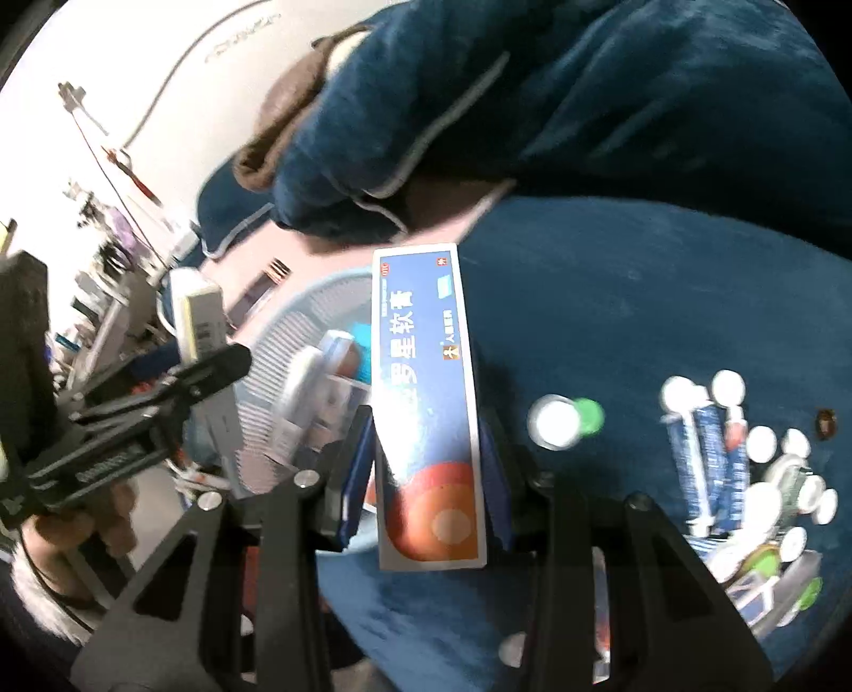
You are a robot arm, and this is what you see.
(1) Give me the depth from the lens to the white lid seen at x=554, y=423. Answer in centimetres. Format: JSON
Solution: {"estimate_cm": 23.5}
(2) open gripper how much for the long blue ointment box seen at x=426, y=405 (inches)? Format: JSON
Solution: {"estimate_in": 1.5}
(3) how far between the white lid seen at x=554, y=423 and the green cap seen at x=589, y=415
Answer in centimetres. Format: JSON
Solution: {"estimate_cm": 2.8}
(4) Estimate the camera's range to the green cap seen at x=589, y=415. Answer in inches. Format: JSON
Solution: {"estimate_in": 8.8}
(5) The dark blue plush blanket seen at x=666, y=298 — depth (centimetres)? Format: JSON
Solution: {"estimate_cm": 24.9}
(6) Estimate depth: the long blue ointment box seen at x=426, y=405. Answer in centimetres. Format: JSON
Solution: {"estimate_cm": 11.9}
